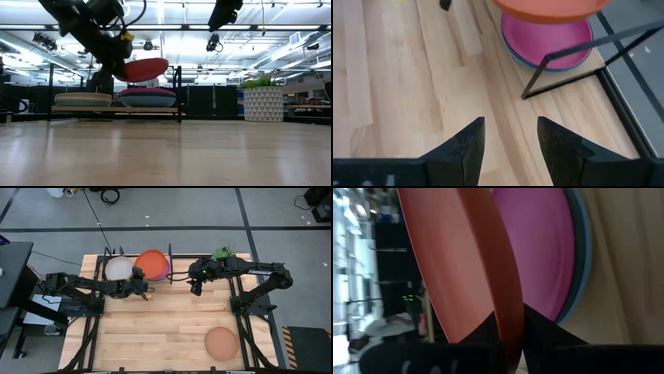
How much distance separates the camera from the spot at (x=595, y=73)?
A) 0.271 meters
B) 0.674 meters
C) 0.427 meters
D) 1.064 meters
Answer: C)
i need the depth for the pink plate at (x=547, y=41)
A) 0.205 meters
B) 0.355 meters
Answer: B)
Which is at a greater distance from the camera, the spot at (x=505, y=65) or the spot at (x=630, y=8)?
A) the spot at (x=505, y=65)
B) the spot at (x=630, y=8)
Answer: B)
